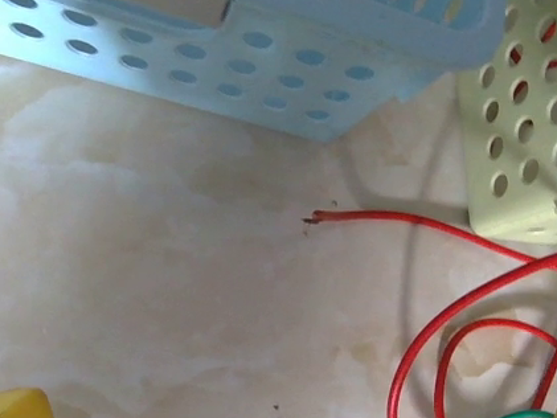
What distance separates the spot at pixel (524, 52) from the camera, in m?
Depth: 0.183 metres.
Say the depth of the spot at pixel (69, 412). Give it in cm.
14.7 centimetres.
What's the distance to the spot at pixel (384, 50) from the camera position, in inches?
Somewhere near 4.5 inches.
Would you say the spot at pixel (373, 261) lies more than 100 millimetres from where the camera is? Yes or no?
Yes.
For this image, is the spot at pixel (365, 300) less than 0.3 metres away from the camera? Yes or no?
Yes.
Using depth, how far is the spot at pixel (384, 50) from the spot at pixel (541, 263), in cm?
About 11.4 centimetres.
